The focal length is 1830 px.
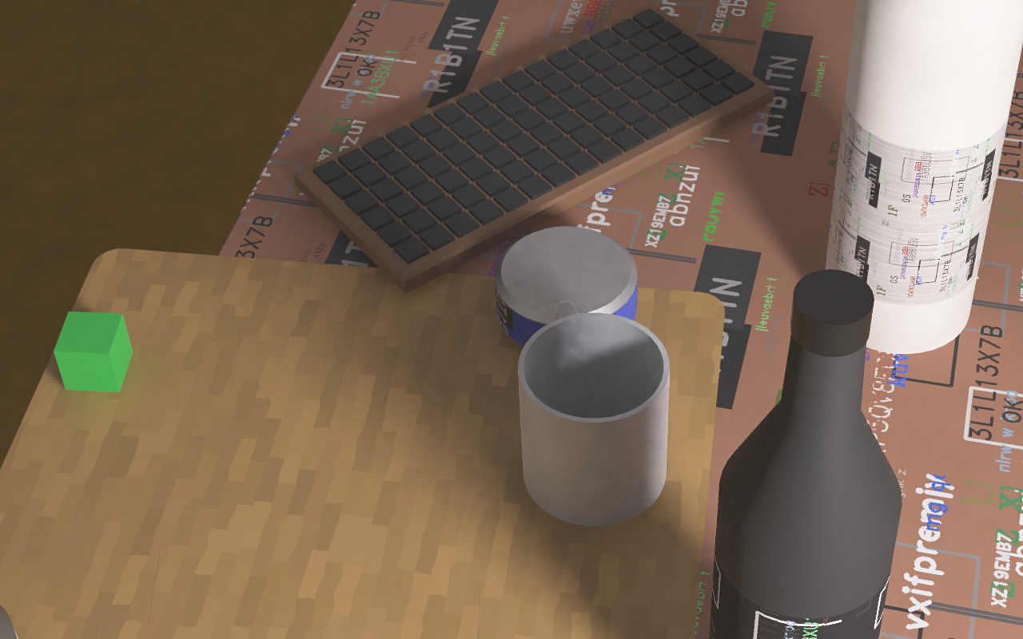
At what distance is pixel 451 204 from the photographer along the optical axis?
1.160m

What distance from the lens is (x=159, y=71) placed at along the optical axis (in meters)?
2.590

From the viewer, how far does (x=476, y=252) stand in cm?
114.5

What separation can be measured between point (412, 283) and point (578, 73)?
0.721 ft

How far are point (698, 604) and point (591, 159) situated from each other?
345mm

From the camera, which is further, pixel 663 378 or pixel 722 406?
pixel 722 406

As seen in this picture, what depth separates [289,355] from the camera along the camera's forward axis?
1094 mm

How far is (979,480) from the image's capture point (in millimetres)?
1007

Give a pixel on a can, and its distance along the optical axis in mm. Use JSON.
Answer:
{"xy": [562, 276], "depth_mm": 1083}

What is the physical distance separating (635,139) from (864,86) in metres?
0.254

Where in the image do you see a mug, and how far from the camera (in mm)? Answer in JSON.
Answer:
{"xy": [594, 385], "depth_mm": 1027}

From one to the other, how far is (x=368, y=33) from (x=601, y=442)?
1.597 feet

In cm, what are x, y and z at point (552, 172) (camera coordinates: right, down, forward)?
(2.6, -9.4, 117.8)

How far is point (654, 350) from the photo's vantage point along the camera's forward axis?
0.977 metres

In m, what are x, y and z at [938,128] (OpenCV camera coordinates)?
(0.223, -0.100, 0.956)

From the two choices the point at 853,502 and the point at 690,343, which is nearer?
the point at 853,502

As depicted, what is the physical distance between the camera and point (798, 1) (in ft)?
4.360

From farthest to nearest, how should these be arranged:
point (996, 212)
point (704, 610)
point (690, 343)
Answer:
point (996, 212)
point (690, 343)
point (704, 610)

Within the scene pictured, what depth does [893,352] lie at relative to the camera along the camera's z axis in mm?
1077
